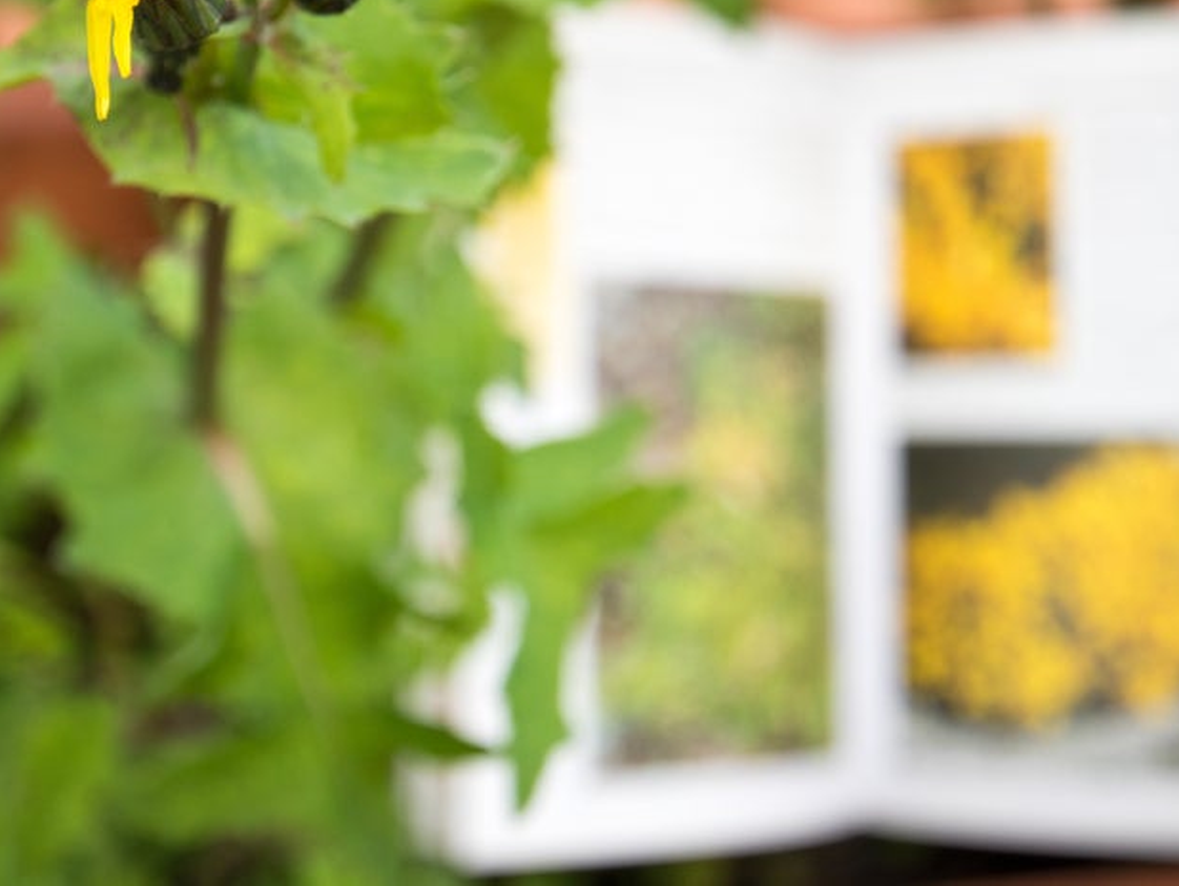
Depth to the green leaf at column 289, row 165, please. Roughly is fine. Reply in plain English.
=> The z-distance from the camera to the green leaf at column 289, row 165 is 26 cm.
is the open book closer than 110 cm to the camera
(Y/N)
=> Y
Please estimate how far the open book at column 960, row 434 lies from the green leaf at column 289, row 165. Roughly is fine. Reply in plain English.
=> The distance from the open book at column 960, row 434 to the green leaf at column 289, row 165 is 37 cm.
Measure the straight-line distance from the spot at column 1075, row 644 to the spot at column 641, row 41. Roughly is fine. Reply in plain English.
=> The spot at column 641, row 41 lies at a distance from the spot at column 1075, row 644 of about 20 cm.
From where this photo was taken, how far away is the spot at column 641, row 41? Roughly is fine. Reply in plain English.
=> The spot at column 641, row 41 lies at roughly 55 cm from the camera.
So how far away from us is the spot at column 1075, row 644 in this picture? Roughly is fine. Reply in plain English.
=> In this image, the depth of the spot at column 1075, row 644 is roughly 58 cm.
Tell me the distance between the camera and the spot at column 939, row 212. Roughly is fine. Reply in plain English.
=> The z-distance from the camera to the spot at column 939, row 212 is 59 cm.
